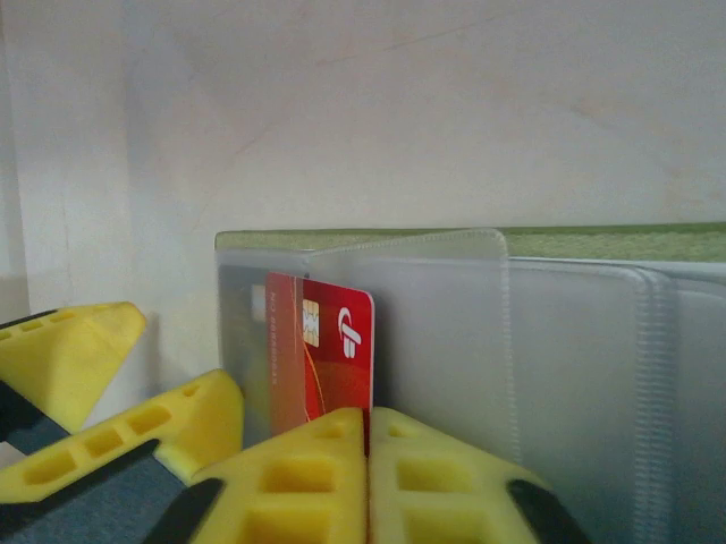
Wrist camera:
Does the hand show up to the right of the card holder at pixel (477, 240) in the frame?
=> no
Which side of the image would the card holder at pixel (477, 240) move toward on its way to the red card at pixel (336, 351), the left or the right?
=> left
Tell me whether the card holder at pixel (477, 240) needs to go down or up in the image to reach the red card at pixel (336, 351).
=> down
